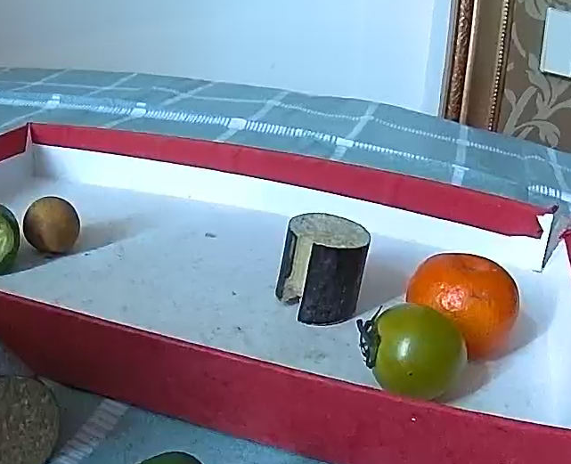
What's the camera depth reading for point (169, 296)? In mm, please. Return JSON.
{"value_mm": 271}
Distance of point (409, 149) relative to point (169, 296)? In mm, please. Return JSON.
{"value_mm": 304}
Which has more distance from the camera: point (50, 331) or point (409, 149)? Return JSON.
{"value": "point (409, 149)"}
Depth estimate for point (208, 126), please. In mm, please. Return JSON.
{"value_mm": 525}
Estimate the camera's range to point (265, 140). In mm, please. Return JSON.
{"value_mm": 510}
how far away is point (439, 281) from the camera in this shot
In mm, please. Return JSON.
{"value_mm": 248}
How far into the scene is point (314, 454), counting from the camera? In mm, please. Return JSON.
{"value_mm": 190}
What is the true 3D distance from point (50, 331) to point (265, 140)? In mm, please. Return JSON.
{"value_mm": 333}
